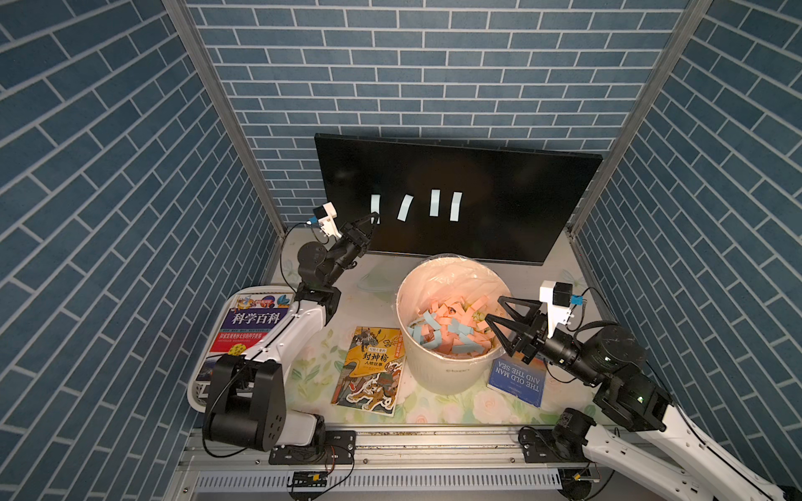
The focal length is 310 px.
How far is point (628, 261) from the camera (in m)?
0.96
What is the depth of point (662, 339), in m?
0.83
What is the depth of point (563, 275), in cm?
110.4
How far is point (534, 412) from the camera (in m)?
0.81
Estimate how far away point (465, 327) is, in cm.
81.5
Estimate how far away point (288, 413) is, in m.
0.54
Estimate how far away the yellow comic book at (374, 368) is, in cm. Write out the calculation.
Physical size ≈ 17.4 cm
Opposite edges: (344, 362), (403, 374)
Size in the image = √((403 − 344)² + (374 − 362)²) = 60 px
Depth = focal length × physical size ÷ size in the image = 310 × 17.4 ÷ 60 = 89.9 cm
